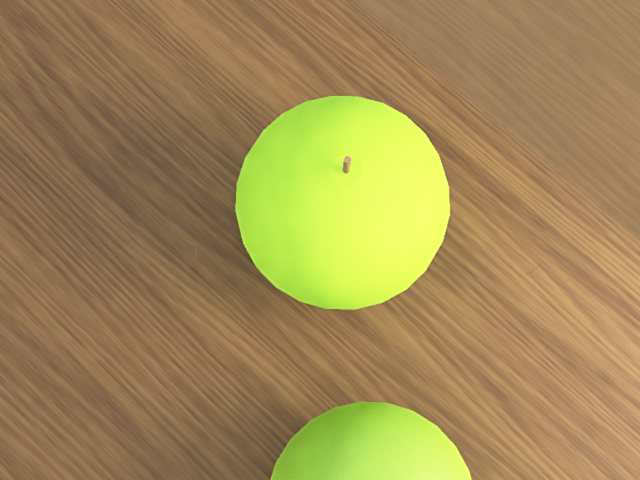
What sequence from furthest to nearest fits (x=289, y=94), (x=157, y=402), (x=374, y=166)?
(x=289, y=94), (x=157, y=402), (x=374, y=166)

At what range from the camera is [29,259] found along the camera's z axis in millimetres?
354

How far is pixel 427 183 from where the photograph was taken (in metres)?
0.30

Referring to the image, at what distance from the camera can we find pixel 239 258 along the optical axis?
35.5 centimetres

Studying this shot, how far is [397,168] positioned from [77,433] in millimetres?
161

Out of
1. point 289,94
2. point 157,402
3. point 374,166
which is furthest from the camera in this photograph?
point 289,94

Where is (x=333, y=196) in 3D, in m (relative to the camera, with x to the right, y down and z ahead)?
(0.004, -0.014, 0.287)

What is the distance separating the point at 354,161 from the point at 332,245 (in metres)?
0.03

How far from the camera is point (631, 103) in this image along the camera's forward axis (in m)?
1.03

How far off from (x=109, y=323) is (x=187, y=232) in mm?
48

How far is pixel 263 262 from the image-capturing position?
0.31 m

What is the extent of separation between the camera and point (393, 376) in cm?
34.3

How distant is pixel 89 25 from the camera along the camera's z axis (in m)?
0.38

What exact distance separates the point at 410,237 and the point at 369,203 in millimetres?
20

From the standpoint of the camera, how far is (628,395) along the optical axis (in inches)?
13.48

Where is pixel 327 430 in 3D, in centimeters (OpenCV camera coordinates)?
(0.2, 6.2, 28.5)

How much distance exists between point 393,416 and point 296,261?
6.1cm

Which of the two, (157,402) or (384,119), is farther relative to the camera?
(157,402)

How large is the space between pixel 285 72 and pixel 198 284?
100mm

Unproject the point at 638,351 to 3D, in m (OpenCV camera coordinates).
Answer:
(0.127, 0.044, 0.347)

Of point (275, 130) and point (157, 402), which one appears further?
point (157, 402)

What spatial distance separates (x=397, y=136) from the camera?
298 millimetres
